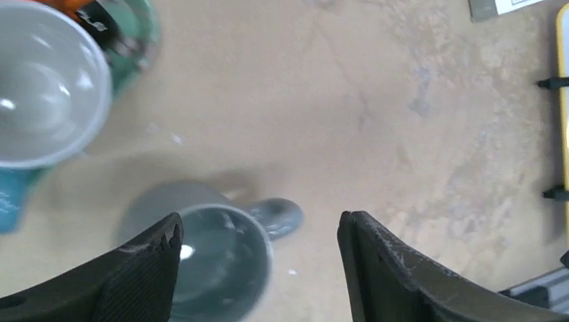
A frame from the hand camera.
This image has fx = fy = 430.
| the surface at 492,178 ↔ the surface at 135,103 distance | 17 inches. |
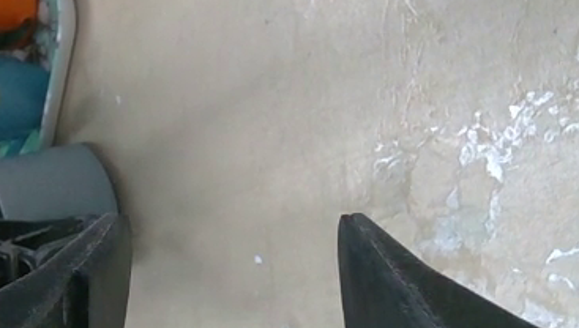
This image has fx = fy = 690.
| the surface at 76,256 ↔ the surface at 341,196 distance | 10 inches. |
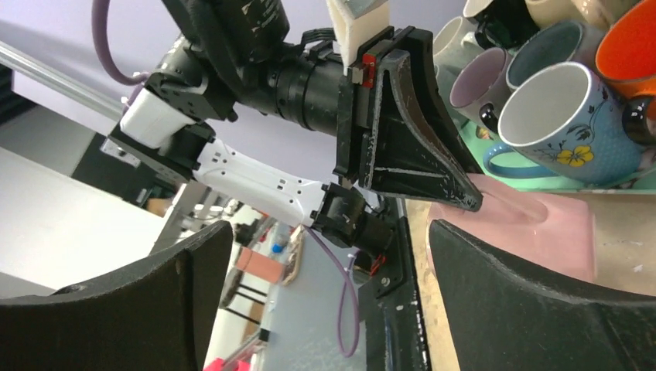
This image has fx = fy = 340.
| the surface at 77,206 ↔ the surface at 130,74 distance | 93 inches. |
